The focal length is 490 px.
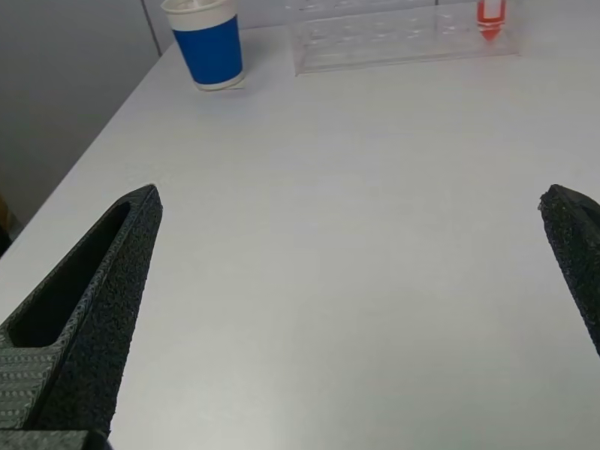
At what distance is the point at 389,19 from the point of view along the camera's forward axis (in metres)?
0.531

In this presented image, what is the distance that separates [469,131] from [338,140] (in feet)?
0.367

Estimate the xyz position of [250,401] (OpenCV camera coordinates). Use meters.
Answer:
(-0.025, 0.090, 0.250)

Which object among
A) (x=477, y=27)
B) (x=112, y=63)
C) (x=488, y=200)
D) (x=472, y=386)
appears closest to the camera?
(x=472, y=386)

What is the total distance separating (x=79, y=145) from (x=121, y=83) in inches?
6.69

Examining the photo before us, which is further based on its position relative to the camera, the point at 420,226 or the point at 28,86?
the point at 28,86

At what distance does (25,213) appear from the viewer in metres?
1.027

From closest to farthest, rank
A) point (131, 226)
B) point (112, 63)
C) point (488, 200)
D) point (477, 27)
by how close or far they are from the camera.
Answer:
1. point (131, 226)
2. point (488, 200)
3. point (477, 27)
4. point (112, 63)

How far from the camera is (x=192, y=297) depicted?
0.310 meters

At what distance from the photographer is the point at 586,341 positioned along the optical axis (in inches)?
9.58

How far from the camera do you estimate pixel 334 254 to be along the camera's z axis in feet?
1.046

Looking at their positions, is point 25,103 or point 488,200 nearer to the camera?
point 488,200

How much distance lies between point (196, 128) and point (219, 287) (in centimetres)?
22.6

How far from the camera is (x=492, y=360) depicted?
0.244m

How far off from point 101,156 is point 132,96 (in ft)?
0.433

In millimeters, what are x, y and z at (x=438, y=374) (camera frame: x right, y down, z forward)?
(70, 75, 244)

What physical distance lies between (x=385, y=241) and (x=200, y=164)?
19.3 cm

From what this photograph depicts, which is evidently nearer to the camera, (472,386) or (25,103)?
(472,386)

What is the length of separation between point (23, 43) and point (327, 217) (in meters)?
0.661

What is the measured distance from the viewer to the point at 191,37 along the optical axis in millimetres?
501

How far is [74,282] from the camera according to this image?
0.298 feet

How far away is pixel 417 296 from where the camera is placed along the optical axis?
0.282 metres

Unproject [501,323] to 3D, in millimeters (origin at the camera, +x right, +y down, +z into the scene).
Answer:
(109, 53, 260)
